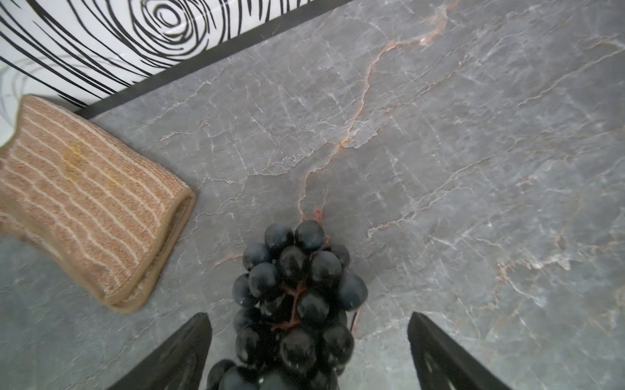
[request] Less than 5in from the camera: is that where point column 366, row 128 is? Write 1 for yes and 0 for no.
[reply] 0
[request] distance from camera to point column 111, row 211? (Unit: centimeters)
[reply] 19.6cm
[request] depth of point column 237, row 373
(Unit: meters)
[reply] 0.112m
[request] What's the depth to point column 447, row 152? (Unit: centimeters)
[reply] 15.2cm
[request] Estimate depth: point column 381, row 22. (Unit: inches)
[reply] 7.1in
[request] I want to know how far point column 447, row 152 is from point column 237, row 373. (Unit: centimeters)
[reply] 18.0cm
